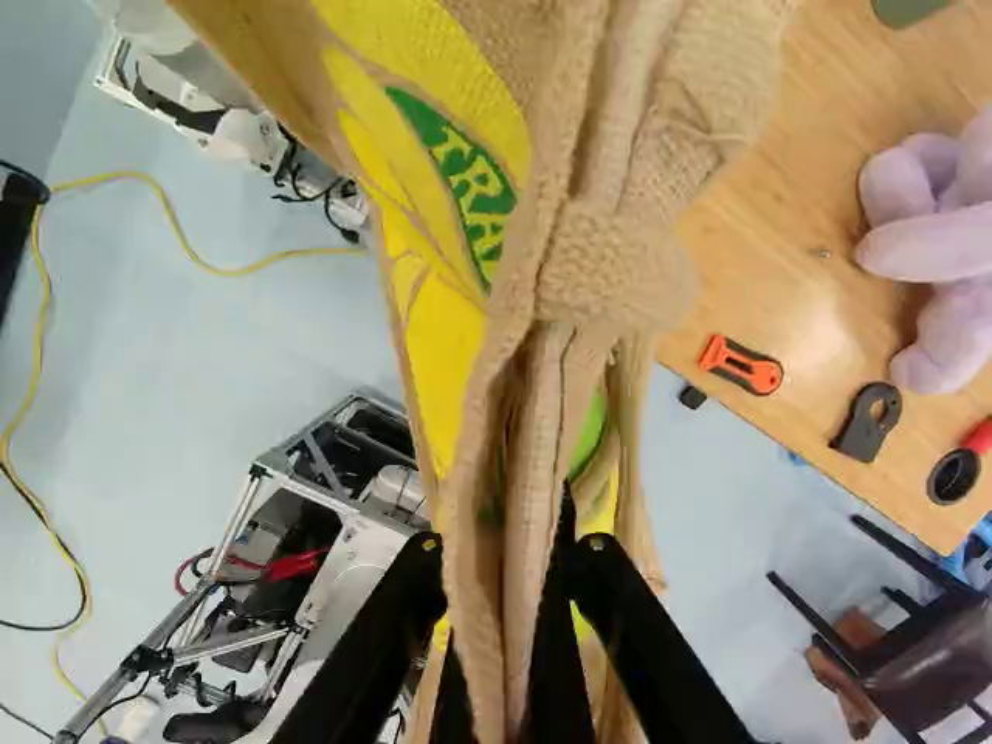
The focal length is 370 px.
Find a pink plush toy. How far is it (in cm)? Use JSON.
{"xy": [924, 186], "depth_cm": 37.9}
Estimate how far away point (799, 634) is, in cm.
153.5
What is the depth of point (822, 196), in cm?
42.5
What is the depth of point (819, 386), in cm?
48.3
